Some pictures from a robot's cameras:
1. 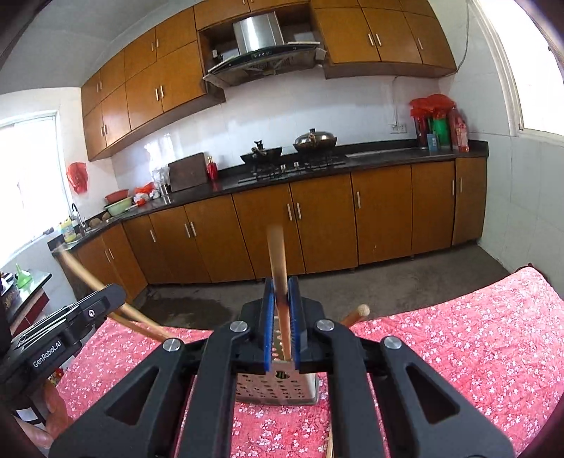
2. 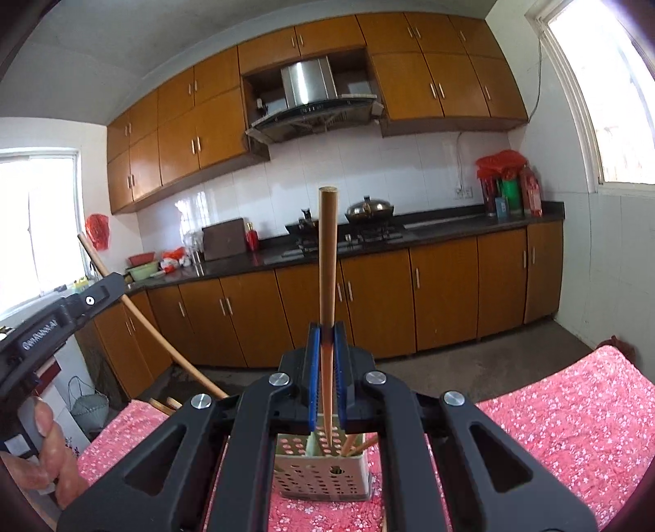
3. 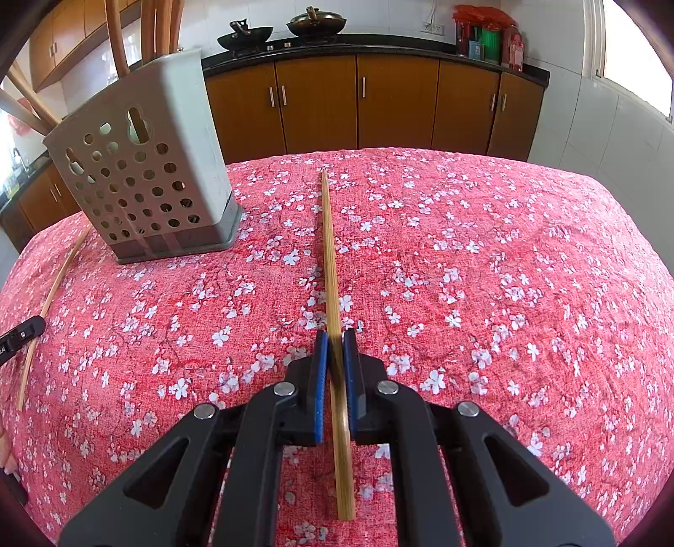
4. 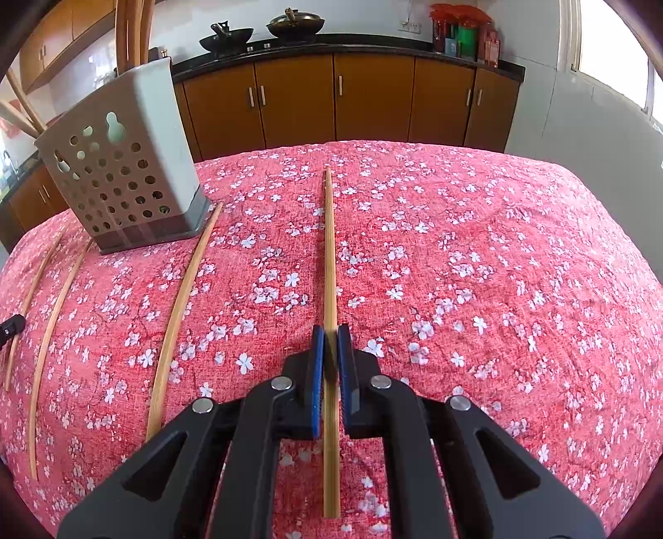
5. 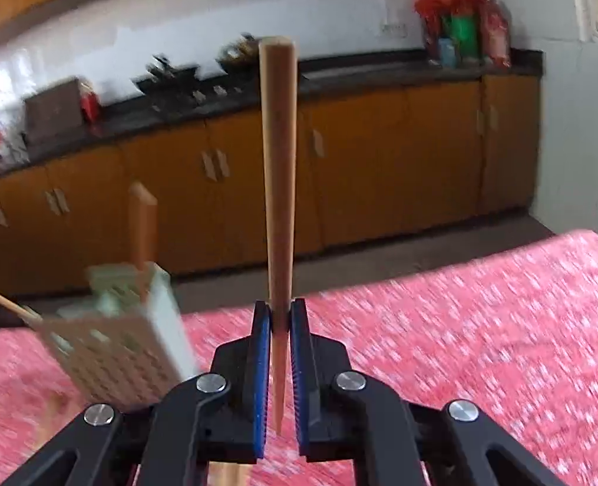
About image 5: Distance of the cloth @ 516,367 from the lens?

0.31 m

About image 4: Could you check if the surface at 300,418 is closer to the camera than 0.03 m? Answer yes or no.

No

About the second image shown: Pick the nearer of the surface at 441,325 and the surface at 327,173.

The surface at 441,325

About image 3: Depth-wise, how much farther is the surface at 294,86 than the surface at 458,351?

0.86 m

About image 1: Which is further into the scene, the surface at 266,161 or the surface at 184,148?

The surface at 184,148

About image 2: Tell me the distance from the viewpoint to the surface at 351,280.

1.38 m

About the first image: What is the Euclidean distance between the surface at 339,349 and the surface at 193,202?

1.51 m

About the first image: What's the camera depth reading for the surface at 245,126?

1.72 m

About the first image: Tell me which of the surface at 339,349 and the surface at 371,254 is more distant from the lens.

The surface at 371,254

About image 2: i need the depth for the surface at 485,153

1.60 m

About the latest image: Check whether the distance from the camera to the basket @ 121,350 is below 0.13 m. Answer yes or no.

No

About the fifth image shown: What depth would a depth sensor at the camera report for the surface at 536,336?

0.34 m

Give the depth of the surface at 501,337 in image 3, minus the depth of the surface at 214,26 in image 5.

-1.47 m

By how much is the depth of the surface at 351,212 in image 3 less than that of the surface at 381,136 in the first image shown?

1.41 m

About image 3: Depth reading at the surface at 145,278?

0.16 m

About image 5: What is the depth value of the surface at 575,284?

0.39 m

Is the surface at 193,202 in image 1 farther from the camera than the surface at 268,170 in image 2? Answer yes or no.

No

